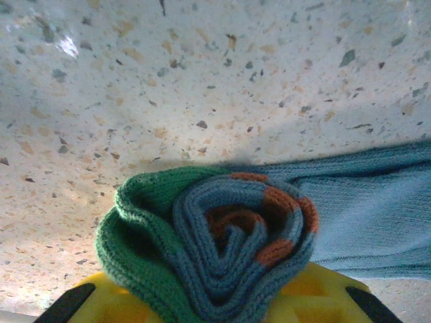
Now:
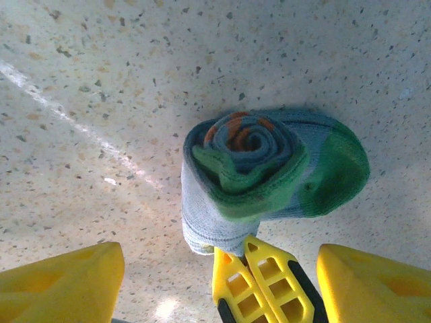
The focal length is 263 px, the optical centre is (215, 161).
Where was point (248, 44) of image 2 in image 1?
out of view
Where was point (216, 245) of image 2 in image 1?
moved
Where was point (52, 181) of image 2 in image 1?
out of view
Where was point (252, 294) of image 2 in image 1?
out of view
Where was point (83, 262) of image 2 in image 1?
on the gripper
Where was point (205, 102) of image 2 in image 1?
[269, 64]
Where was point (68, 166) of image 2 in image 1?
[5, 162]
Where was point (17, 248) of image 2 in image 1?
out of view
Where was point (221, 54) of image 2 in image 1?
out of view
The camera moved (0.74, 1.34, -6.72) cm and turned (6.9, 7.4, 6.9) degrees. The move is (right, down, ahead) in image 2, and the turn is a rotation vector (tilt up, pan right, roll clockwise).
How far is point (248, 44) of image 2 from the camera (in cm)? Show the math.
In image 1: out of view, so can't triangulate
Depth by eye ≈ 12.2 cm
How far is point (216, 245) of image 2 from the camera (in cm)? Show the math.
In image 1: it moved, so can't triangulate
Depth by eye ≈ 13.9 cm
